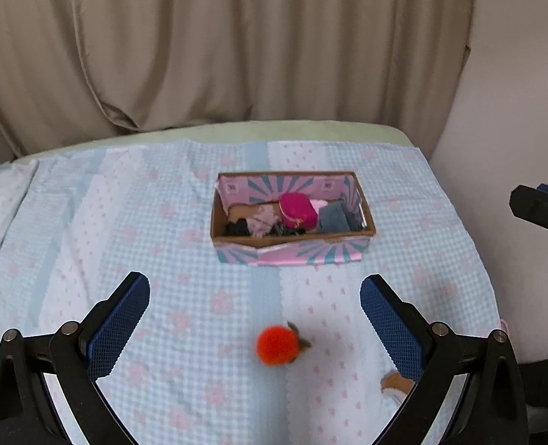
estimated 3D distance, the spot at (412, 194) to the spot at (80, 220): 38.1 inches
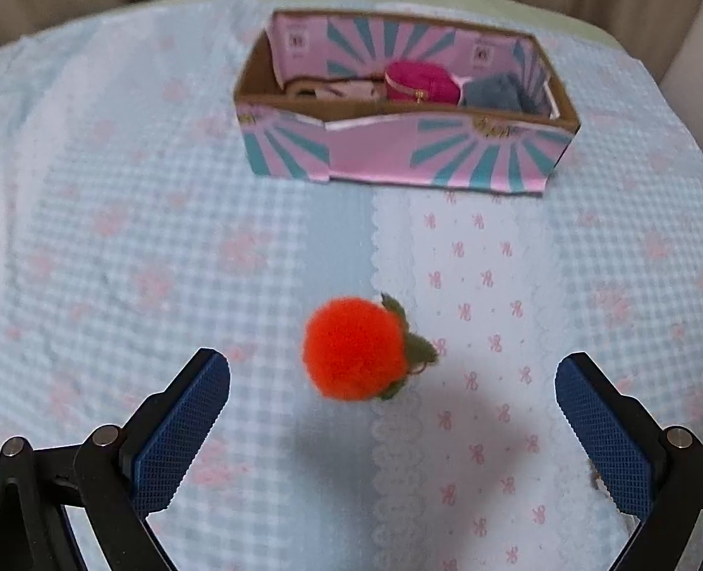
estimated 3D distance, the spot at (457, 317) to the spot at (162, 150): 14.6 inches
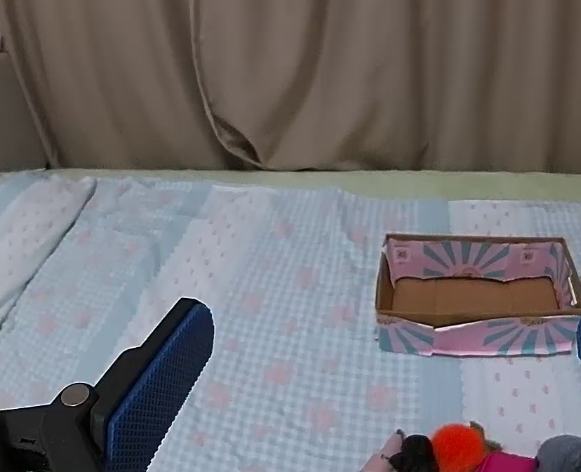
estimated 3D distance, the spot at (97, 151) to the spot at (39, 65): 13.8 inches
